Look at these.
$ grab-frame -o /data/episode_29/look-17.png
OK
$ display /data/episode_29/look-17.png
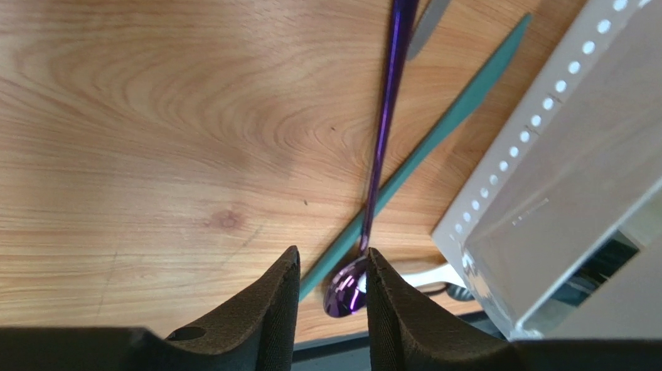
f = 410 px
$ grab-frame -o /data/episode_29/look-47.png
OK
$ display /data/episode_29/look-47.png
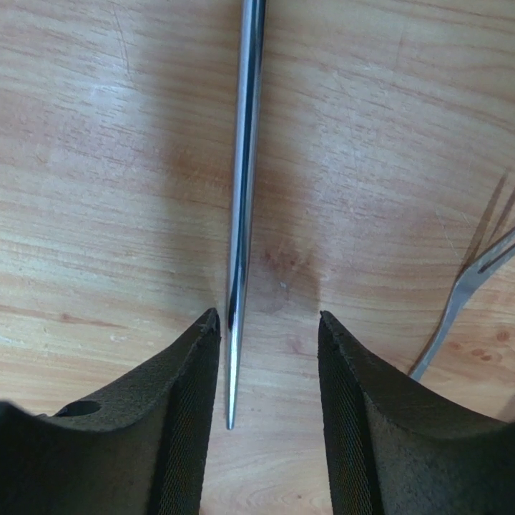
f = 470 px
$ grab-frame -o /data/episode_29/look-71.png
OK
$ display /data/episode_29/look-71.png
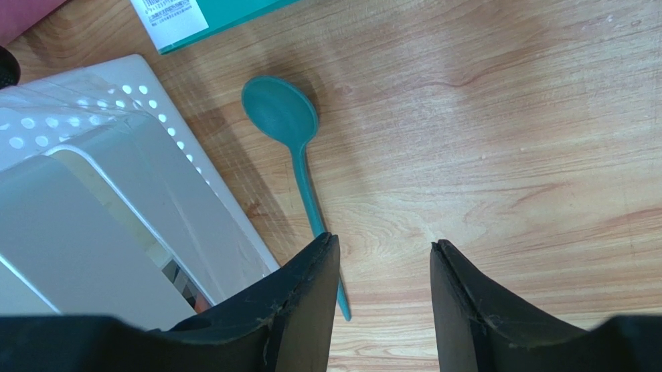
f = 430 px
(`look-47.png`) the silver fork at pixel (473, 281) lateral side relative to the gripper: right
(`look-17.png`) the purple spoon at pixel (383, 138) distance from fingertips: 6.0 centimetres
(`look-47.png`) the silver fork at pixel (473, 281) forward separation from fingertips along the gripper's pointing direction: 1.4 centimetres
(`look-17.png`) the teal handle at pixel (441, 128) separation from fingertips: 8.5 centimetres
